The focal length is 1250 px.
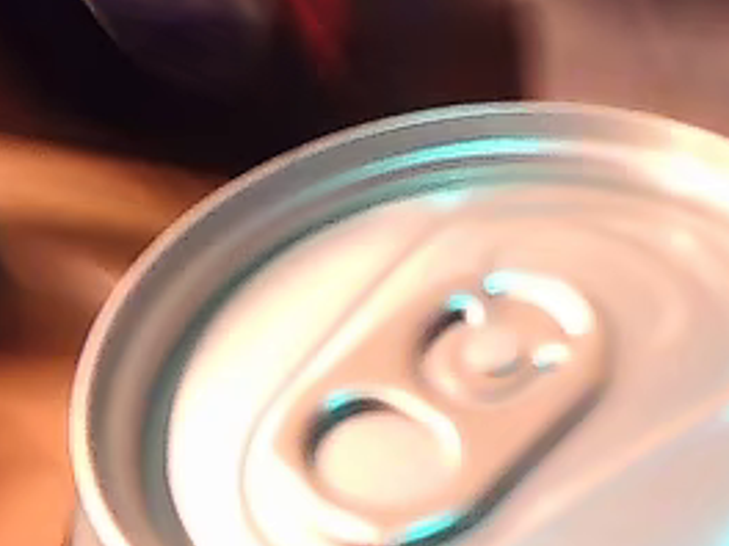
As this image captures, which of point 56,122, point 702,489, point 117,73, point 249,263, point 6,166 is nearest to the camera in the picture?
point 702,489

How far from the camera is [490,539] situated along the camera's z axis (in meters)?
0.070

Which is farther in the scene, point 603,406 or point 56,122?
point 56,122

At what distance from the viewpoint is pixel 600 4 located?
24.7 centimetres

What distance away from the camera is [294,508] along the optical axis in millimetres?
74

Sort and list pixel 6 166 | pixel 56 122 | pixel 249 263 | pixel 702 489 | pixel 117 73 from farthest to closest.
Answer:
pixel 6 166
pixel 56 122
pixel 117 73
pixel 249 263
pixel 702 489

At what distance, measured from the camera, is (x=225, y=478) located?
77 millimetres

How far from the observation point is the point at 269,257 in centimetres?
9.1

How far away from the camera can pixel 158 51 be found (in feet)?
1.046

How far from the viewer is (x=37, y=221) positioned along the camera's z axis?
378mm

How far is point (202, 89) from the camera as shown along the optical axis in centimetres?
31.8

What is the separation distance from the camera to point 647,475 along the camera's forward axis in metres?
0.072

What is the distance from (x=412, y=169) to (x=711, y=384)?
3.0 cm

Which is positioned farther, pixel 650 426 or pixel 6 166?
pixel 6 166

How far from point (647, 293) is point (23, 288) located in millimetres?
294

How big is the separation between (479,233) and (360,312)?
0.011 m

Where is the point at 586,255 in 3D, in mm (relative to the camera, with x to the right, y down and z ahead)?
(15, -1, 85)

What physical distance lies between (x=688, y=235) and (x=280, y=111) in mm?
230

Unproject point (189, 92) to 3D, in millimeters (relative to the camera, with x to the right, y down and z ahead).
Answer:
(-43, -45, 321)

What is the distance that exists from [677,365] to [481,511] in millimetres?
16

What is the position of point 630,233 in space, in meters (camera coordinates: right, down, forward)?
(0.019, -0.003, 0.086)

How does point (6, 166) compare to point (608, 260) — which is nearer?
point (608, 260)
